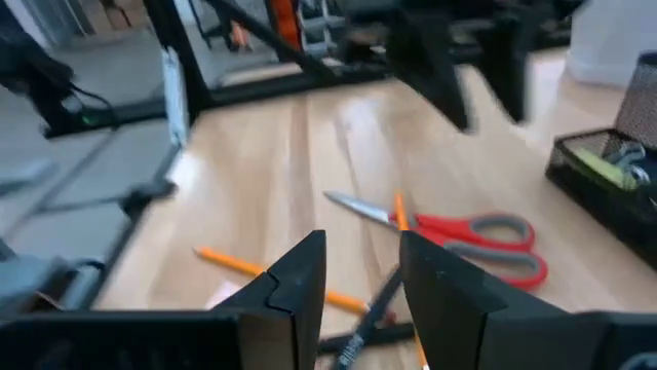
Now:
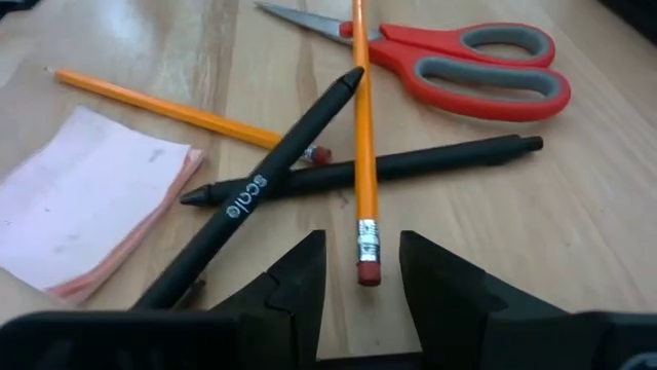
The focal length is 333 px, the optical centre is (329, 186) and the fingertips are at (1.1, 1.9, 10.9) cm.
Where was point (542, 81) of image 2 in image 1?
[528, 261]
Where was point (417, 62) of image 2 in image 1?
[443, 244]
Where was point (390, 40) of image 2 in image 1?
[423, 227]
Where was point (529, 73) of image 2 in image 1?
[518, 255]
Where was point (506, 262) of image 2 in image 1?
out of view
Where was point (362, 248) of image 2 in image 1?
out of view
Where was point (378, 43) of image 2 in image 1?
[415, 228]
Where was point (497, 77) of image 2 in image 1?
[497, 257]
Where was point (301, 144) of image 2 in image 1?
[379, 312]
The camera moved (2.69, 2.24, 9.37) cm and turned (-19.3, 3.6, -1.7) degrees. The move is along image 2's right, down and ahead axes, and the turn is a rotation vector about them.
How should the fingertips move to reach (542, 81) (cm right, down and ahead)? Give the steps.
In image 1: (528, 261)
Lens distortion: small
Corrected for the turn = (528, 261) rotated by (19.3, -3.6, 1.7) degrees = (496, 152)
Disparity in y = 152 - 81 = 71 px
Pixels from centre = 152 - 186 = -34 px
Depth = (focal length * move down - pixels from centre * move ahead) / disparity = (333 * 2.24 - (-34) * 9.37) / 71 = (745.92 - (-318.58)) / 71 = 1064.5 / 71 = 15.0 cm
Right of the camera = (x - centre x) * depth / focal length = (542 - 329) * 15.0 / 333 = 9.6 cm
Down from the camera = (y - centre y) * depth / focal length = (81 - 186) * 15.0 / 333 = -4.7 cm
From the fingertips = (right, down, depth) - fingertips = (9.6, -4.7, 15.0) - (1.1, 1.9, 10.9) = (8.5, -6.6, 4.1) cm
Between the fingers? no
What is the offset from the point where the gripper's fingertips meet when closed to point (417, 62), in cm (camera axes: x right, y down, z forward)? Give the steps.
In image 1: (443, 244)
Lens distortion: small
Corrected for the turn = (443, 244) rotated by (19.3, -3.6, 1.7) degrees = (420, 134)
Disparity in y = 134 - 62 = 72 px
Pixels from centre = 134 - 186 = -52 px
Depth = (focal length * move down - pixels from centre * move ahead) / disparity = (333 * 2.24 - (-52) * 9.37) / 72 = (745.92 - (-487.24)) / 72 = 1233.16 / 72 = 17.1 cm
Right of the camera = (x - centre x) * depth / focal length = (417 - 329) * 17.1 / 333 = 4.5 cm
Down from the camera = (y - centre y) * depth / focal length = (62 - 186) * 17.1 / 333 = -6.4 cm
From the fingertips = (right, down, depth) - fingertips = (4.5, -6.4, 17.1) - (1.1, 1.9, 10.9) = (3.4, -8.3, 6.2) cm
Between the fingers? no
